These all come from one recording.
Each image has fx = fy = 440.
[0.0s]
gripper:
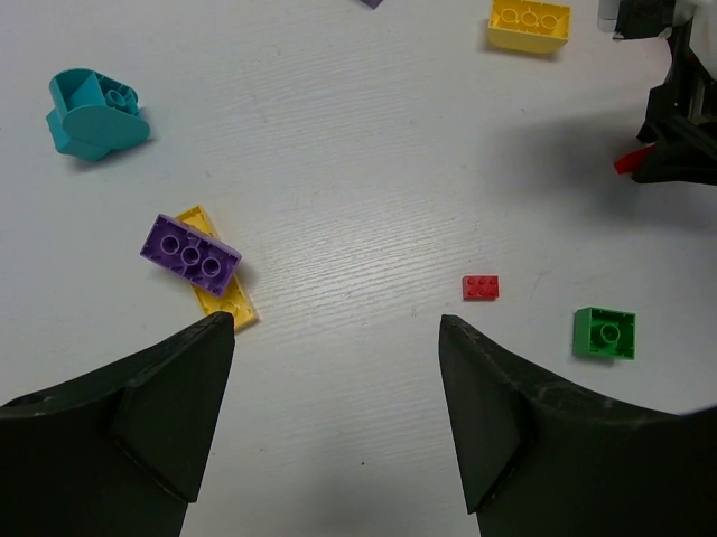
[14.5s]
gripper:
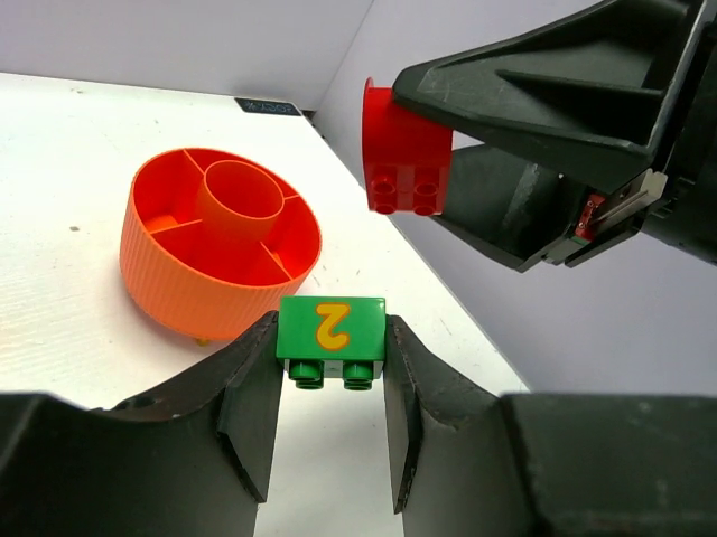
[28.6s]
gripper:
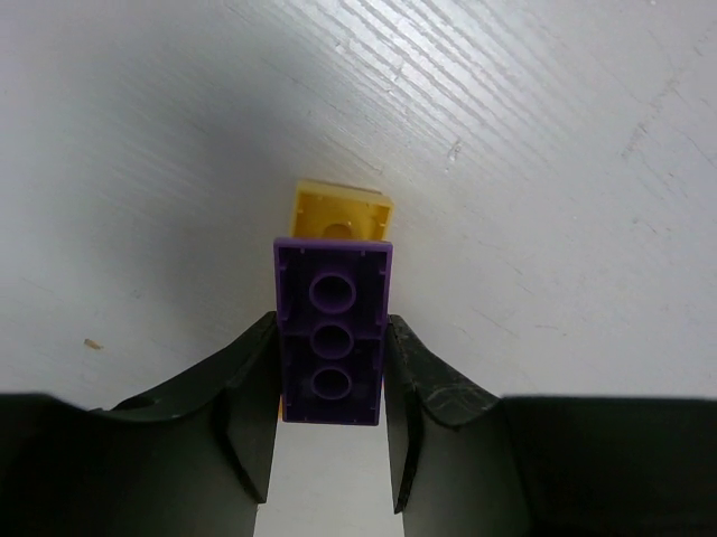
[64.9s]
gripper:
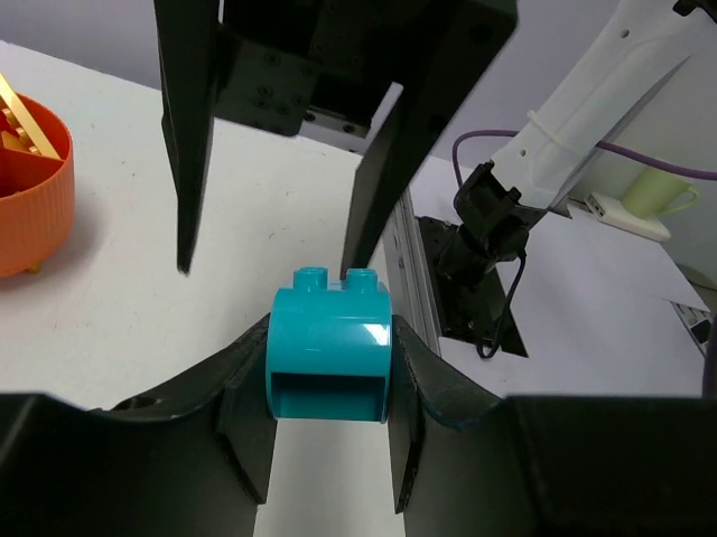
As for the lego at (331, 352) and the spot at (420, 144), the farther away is the spot at (420, 144).
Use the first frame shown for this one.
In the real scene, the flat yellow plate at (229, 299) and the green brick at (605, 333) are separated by 27 centimeters, point to point.
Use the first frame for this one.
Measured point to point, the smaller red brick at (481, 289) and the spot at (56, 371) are 31 centimeters apart.
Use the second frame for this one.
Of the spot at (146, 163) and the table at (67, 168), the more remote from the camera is the table at (67, 168).
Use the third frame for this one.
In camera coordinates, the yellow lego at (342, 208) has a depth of 15 centimeters.
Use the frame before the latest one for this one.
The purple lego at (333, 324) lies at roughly 13 centimeters from the camera.
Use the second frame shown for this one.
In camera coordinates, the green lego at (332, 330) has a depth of 13 centimeters.
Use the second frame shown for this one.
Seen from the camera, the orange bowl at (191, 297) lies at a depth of 30 centimeters.
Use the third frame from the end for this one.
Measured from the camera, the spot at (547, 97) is 14 centimeters away.
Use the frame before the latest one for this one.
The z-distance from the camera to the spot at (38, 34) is 12 centimeters.
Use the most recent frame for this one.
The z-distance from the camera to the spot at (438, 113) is 16 centimeters.
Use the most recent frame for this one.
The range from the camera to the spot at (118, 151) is 49 centimeters.
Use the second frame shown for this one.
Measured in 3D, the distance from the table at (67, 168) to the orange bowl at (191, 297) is 22 centimeters.
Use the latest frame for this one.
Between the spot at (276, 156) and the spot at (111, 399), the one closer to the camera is the spot at (111, 399).
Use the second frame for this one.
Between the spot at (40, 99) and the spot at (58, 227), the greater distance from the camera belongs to the spot at (40, 99).
